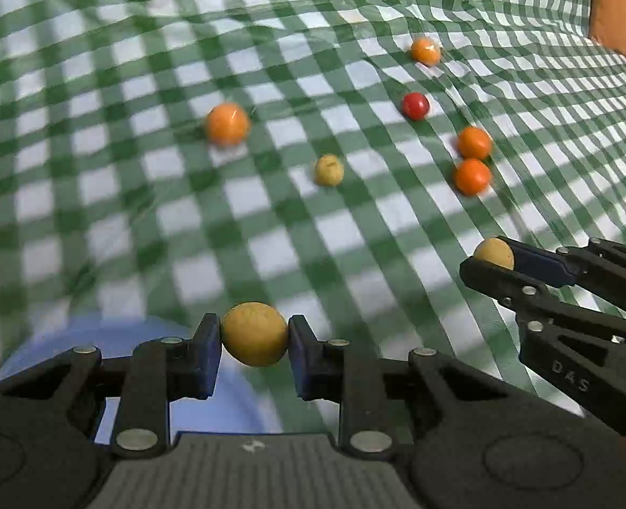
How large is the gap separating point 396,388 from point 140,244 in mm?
243

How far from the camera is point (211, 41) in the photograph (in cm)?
38.2

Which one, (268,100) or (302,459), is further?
(268,100)

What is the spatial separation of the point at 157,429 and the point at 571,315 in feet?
0.557

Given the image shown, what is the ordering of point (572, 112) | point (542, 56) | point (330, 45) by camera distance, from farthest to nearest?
point (542, 56) > point (572, 112) > point (330, 45)

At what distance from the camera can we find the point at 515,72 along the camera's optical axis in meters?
0.505

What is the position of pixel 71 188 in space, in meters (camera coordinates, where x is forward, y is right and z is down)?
(0.286, -0.202, -0.054)

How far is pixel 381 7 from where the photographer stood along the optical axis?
0.474 metres

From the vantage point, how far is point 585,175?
425 millimetres

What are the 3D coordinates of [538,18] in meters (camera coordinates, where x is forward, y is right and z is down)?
(0.619, 0.492, -0.466)

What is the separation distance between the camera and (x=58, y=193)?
28.1cm

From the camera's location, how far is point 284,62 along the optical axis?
40.3 centimetres

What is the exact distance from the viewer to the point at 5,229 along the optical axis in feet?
0.826

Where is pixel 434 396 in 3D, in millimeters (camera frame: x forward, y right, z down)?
(77, 26, 30)

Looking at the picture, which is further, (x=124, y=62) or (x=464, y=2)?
(x=464, y=2)

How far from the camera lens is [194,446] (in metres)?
0.059

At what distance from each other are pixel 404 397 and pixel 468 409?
2.9 centimetres

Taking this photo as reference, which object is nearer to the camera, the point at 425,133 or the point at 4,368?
the point at 4,368

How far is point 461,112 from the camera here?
0.422 m

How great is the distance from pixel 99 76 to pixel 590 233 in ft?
1.897

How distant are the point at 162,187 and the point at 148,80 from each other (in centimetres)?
14.4

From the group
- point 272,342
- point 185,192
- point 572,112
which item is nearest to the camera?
point 272,342

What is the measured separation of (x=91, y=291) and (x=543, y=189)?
0.461 metres
